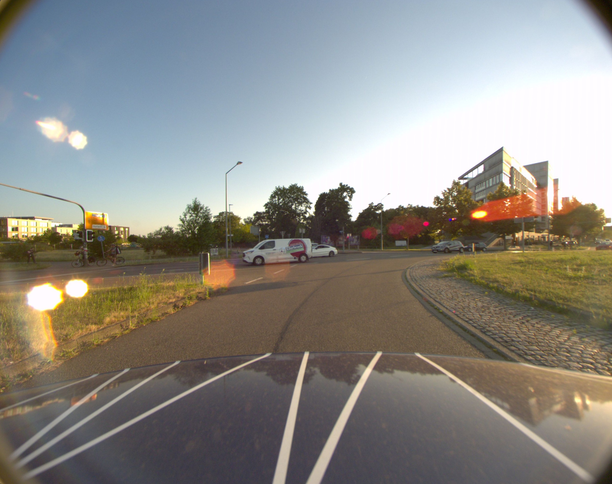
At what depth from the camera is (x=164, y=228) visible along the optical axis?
26792 mm

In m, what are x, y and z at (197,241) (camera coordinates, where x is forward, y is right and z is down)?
(29.40, -15.04, -0.43)

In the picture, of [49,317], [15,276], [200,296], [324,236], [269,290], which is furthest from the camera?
[324,236]

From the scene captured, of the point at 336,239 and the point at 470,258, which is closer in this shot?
the point at 470,258

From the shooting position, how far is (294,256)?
54.5 ft

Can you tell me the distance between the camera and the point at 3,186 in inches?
516

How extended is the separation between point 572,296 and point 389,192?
35770mm

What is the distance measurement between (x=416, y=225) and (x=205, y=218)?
35.8 m

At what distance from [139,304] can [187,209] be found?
89.3 ft

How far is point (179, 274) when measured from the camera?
12850mm

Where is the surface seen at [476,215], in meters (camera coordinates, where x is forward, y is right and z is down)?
(37.18, 29.23, -4.91)

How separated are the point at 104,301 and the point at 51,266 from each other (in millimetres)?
21639

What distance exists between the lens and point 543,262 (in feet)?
36.1

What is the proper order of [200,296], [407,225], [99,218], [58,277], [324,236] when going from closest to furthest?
[200,296], [58,277], [99,218], [407,225], [324,236]

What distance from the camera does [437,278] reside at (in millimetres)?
8406

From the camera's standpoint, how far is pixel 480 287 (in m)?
6.52

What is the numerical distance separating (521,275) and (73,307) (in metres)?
13.6

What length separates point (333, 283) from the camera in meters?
8.43

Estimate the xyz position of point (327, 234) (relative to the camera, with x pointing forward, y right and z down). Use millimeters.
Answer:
(52692, 4946, -2474)

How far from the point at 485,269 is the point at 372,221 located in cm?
5989

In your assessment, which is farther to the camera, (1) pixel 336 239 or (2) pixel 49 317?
(1) pixel 336 239

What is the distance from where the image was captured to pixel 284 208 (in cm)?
6290

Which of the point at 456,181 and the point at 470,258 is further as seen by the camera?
the point at 456,181
